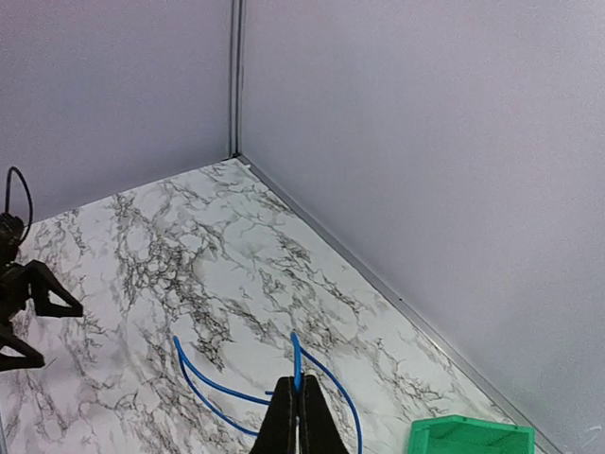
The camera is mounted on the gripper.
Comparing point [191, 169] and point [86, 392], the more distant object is point [191, 169].
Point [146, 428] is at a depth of 35.7 cm.
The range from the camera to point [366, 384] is 45.0 cm.
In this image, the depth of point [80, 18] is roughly 50.0 cm.
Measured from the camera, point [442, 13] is 33.9 cm away.
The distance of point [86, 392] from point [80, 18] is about 72.3 cm.
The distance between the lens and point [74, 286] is 52.0 cm.
